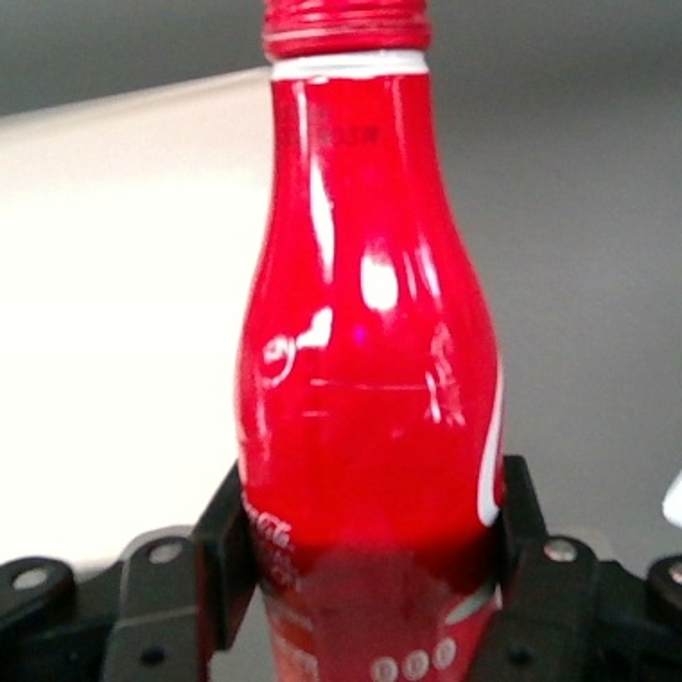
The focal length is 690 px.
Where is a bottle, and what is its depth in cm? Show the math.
Position in the image: (368, 381)
Endpoints: (248, 305), (485, 305)
Size in the image = 485 - 248 = 237 px
Physical size: about 3.7 cm
Depth = focal length * physical size / size in the image = 690 * 3.7 / 237 = 10.8 cm
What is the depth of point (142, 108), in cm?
40.9
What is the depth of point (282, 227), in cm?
10.6
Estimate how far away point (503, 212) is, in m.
0.393
